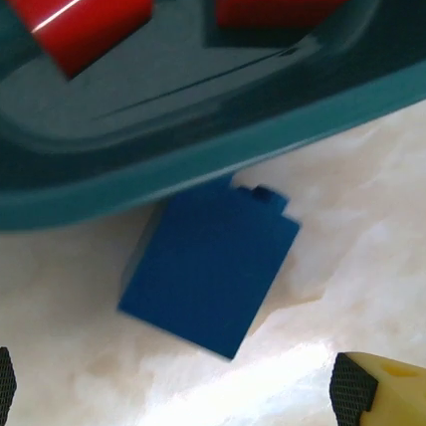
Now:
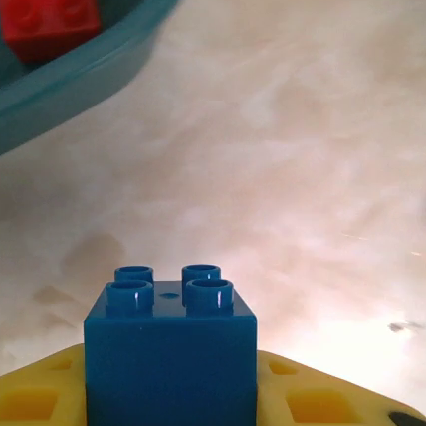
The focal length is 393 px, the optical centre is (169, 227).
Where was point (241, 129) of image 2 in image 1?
out of view
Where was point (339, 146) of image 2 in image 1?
out of view
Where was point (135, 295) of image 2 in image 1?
moved
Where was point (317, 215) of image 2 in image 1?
out of view
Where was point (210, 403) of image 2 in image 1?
moved
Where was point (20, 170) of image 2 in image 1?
hidden
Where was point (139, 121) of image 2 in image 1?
hidden
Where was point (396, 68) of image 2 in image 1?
out of view
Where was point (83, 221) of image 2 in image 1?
hidden
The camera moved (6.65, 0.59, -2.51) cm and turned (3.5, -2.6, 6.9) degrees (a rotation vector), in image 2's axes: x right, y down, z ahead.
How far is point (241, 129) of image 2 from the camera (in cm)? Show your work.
Same point in image 1: out of view, so can't triangulate
Depth by eye ≈ 15.4 cm
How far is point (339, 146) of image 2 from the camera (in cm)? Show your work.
Same point in image 1: out of view, so can't triangulate
Depth by eye ≈ 15.6 cm
